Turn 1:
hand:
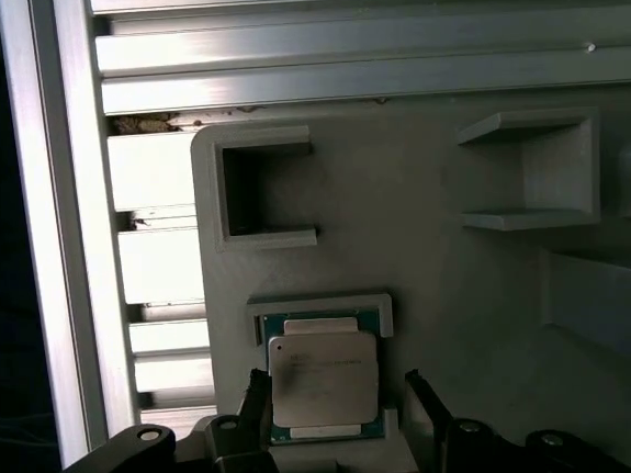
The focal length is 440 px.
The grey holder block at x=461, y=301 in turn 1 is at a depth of 0.181 m.
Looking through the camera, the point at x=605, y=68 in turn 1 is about 0.181 m away.
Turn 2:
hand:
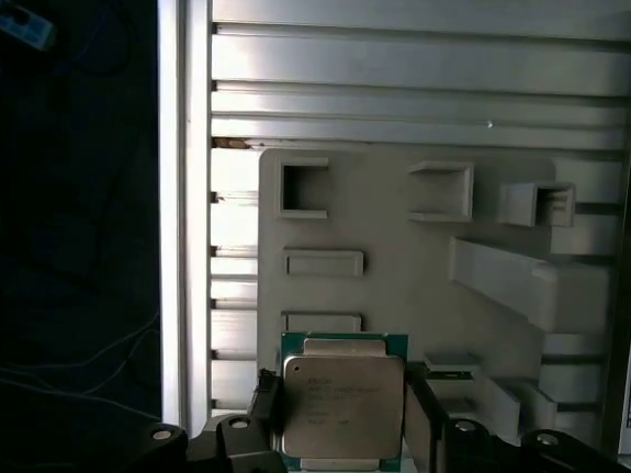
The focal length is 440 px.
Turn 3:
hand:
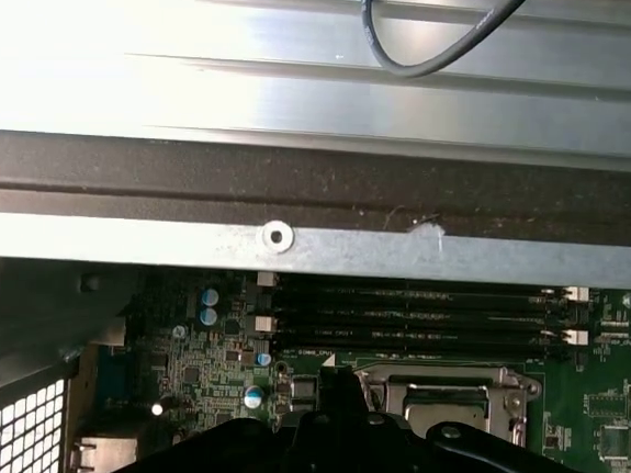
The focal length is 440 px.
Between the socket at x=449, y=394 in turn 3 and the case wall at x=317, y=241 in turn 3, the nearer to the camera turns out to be the case wall.
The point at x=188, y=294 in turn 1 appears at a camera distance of 0.185 m.
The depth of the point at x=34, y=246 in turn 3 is 0.064 m.
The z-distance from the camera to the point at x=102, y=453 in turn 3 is 0.177 m.
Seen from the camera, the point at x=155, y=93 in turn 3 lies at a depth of 0.247 m.
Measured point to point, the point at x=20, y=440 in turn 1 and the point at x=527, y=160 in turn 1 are 1.313 m apart.
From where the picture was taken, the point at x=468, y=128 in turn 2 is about 0.317 m away.
